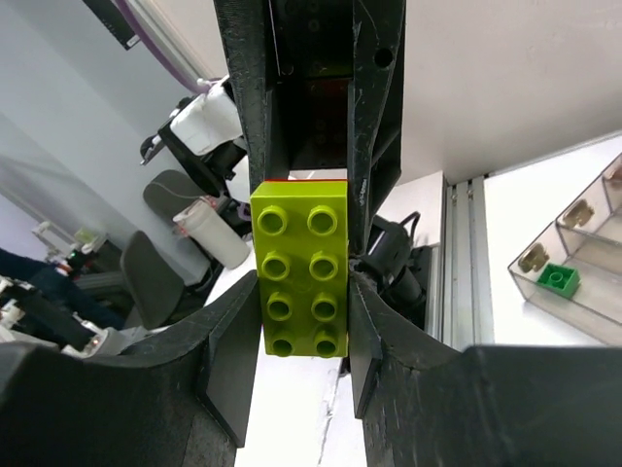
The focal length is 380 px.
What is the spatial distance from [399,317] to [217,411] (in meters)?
0.048

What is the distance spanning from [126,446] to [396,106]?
0.582ft

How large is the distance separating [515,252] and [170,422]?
54.8cm

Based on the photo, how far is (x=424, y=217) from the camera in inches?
26.64

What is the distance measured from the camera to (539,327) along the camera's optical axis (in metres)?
0.430

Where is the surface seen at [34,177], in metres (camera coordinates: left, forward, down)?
(1.657, 2.191, -0.309)

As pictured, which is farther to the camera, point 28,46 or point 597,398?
point 28,46

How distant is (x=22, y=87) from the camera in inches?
79.15

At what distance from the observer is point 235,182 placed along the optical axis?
0.525 metres

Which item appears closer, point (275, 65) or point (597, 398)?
point (597, 398)

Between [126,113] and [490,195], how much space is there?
2.272m

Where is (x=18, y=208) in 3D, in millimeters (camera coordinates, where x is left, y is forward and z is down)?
(1782, 2234, -130)

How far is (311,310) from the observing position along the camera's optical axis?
5.29 inches

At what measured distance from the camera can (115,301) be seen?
239.9 centimetres

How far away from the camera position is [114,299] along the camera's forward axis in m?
2.391

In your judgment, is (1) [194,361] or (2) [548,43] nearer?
(1) [194,361]

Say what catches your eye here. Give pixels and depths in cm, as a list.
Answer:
- yellow-green brick (299, 282): 13.1 cm

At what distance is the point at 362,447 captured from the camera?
0.090 m
